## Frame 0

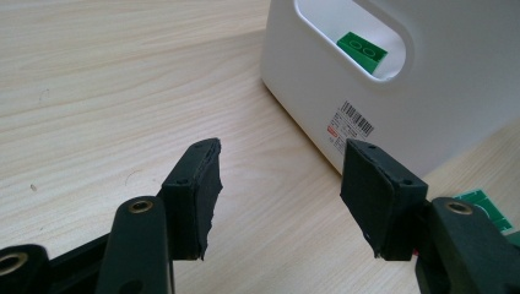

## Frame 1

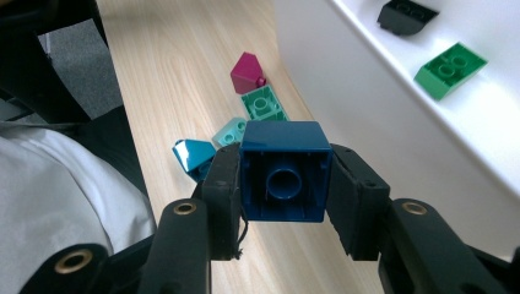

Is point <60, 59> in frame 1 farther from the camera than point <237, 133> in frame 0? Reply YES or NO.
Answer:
YES
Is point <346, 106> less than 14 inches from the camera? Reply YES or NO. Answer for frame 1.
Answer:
YES
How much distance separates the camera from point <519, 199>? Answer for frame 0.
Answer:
~9.1 inches
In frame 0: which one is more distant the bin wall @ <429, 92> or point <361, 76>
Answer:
point <361, 76>
